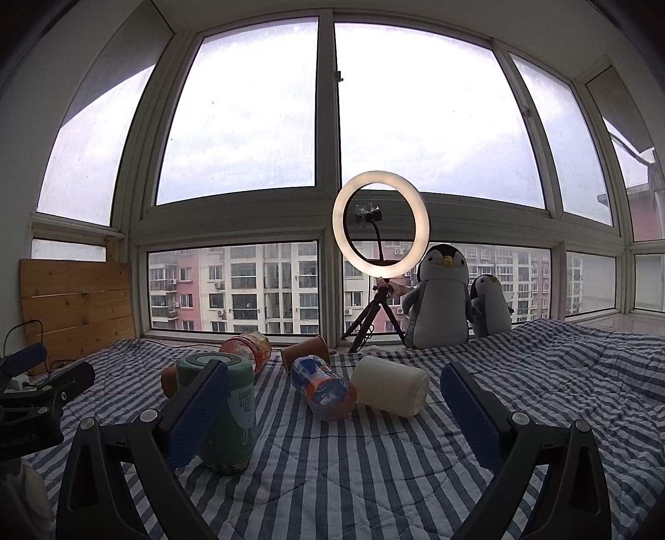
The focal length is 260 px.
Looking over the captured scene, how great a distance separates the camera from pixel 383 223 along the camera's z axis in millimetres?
671

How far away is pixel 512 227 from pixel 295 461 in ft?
2.900

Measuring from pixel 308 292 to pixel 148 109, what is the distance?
1029 millimetres

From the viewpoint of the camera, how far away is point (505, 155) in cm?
74.0

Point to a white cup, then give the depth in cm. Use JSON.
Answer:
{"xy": [390, 391], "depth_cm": 31.6}

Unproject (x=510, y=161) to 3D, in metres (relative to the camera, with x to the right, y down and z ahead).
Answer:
(0.696, -0.501, 0.742)

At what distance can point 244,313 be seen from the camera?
2.569ft

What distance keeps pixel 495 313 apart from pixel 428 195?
415mm

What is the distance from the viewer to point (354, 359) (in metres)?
0.572

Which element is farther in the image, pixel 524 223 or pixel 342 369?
pixel 524 223

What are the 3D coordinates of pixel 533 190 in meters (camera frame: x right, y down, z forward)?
(0.805, -0.398, 0.749)

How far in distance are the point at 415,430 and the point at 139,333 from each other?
91.5 centimetres

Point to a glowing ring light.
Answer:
[380, 226]

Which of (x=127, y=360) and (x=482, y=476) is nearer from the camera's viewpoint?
(x=482, y=476)

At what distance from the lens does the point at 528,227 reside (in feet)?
2.273

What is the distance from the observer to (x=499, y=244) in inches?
28.70

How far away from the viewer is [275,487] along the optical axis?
0.600 ft

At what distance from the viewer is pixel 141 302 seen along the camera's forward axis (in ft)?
2.397

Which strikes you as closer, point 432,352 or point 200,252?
point 432,352
